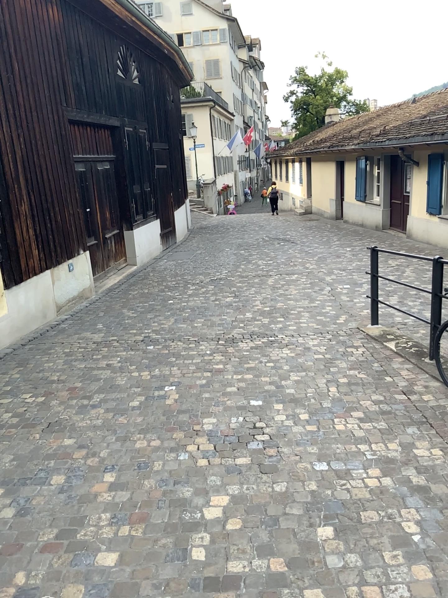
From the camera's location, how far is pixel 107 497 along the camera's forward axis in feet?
9.20

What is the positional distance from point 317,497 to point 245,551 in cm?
57

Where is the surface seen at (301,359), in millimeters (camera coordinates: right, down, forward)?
(768, 662, 4898)

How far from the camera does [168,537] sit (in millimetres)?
2438

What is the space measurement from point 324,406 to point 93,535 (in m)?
1.99

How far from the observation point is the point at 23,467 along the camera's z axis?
3186mm

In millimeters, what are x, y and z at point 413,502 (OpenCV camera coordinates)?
(994, 1096, 2602)

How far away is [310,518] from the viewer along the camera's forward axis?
2514 millimetres

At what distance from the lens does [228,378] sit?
14.9ft

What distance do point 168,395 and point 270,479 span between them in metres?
1.55

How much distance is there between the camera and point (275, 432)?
3.47 metres

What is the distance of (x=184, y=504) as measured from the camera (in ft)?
8.84

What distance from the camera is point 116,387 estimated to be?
4.45 m

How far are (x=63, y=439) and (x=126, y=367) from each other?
1489 millimetres

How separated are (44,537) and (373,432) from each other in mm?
2133

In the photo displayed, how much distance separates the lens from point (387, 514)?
2.52 m

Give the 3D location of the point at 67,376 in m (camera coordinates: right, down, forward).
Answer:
(-1.51, 0.81, 4.82)
